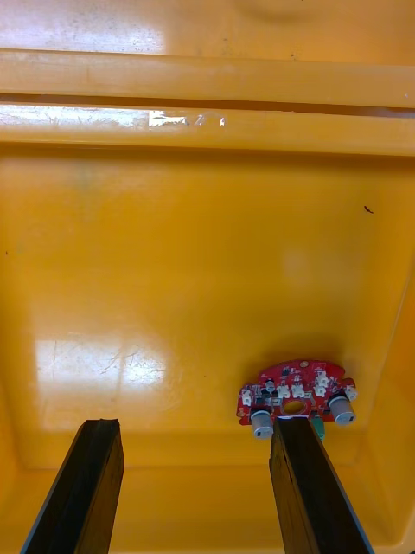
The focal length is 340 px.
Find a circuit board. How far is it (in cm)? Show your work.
Pixel: (296, 387)
Edge pixels: (239, 393), (355, 388)
Span in pixels = √((355 − 239)² + (393 − 388)²) = 116 px
Physical span ≈ 9.1 cm
Depth = focal length × physical span ÷ span in pixels = 340 × 9.1 ÷ 116 = 26.7 cm
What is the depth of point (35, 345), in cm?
24.7
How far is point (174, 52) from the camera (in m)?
0.185
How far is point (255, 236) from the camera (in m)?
0.224
